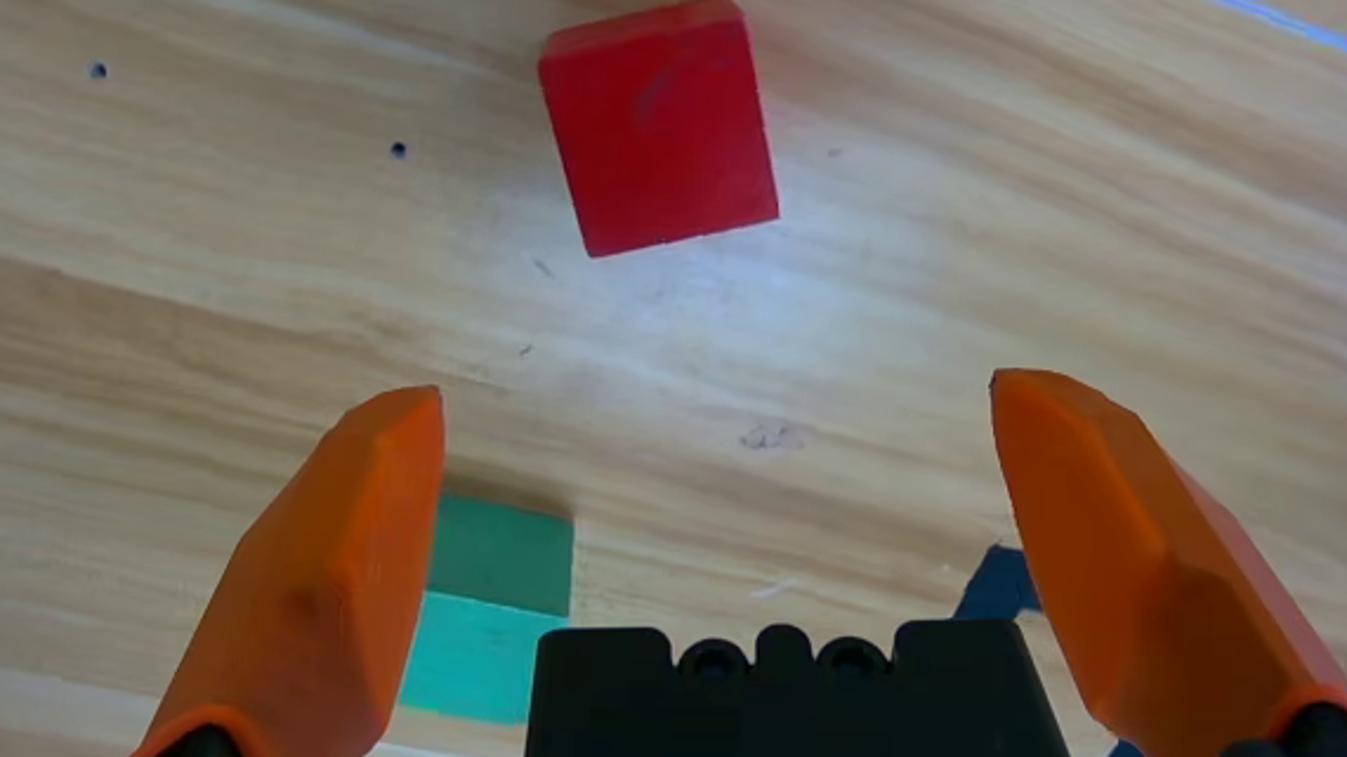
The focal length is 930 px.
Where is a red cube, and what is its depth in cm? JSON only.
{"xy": [656, 128], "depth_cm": 17.8}
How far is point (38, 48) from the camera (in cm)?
20.3
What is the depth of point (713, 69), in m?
0.173
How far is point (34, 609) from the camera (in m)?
0.272
